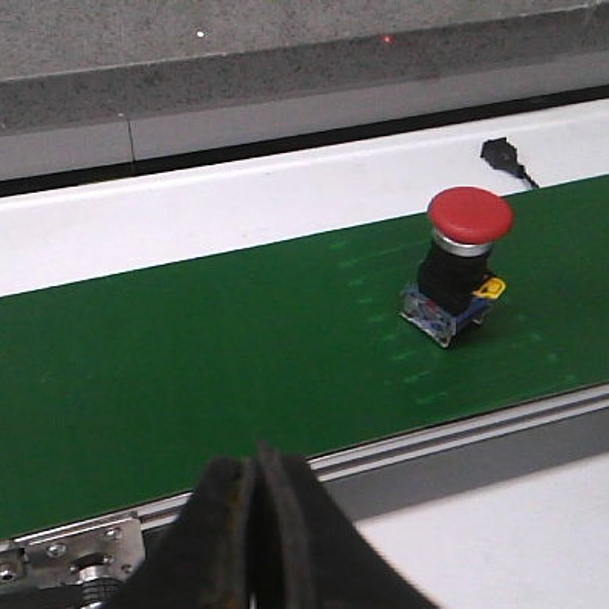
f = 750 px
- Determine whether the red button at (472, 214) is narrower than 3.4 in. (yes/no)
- yes
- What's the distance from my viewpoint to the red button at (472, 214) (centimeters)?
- 33.8 cm
